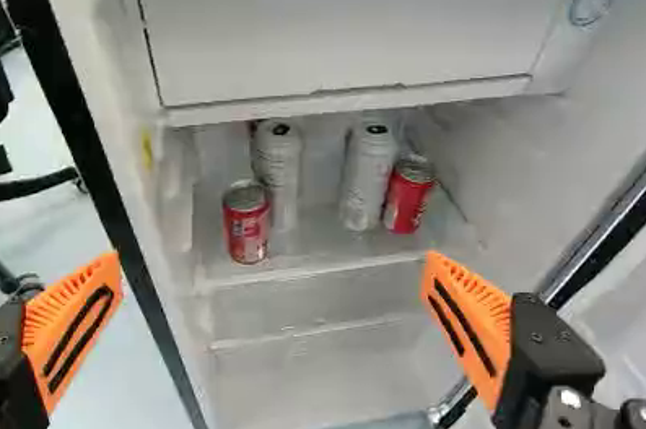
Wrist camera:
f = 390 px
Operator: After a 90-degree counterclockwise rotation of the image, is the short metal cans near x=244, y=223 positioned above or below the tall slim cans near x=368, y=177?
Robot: below
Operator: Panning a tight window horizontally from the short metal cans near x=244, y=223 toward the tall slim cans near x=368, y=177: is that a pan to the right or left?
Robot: right
